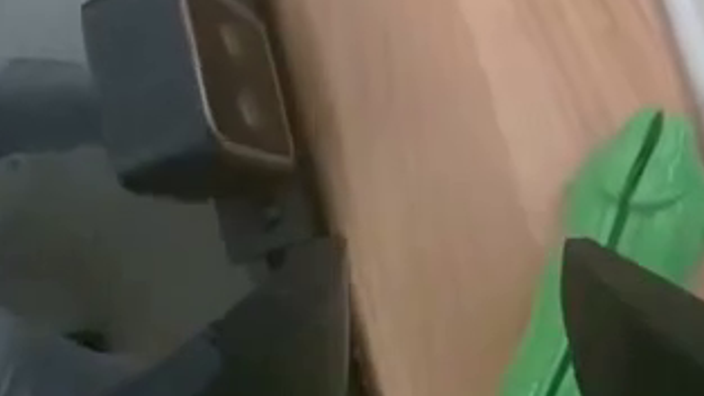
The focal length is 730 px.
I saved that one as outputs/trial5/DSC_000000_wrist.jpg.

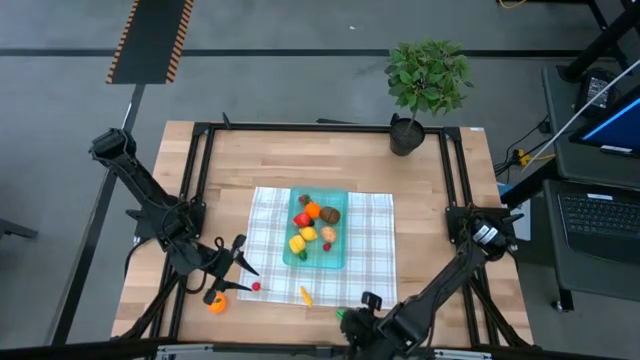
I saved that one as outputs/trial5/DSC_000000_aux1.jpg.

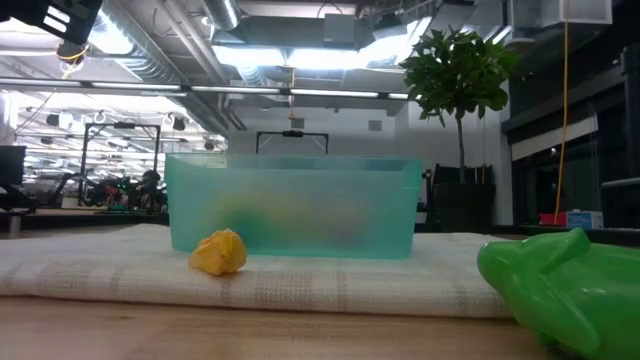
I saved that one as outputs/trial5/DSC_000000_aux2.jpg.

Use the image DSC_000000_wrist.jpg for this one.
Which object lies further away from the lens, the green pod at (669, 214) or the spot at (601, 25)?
The spot at (601, 25) lies farther out.

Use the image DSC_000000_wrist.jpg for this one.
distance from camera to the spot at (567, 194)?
That's 186 millimetres.

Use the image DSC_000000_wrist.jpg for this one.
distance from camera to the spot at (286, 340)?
Depth: 72 millimetres.

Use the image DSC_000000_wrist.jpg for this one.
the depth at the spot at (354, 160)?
It's roughly 207 millimetres from the lens.

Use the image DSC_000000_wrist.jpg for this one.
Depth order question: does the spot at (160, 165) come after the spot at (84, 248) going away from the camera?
Nope

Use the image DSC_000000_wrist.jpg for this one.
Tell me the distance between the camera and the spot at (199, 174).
The depth is 164 millimetres.

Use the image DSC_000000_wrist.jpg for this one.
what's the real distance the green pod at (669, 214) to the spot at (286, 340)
About 114 millimetres.

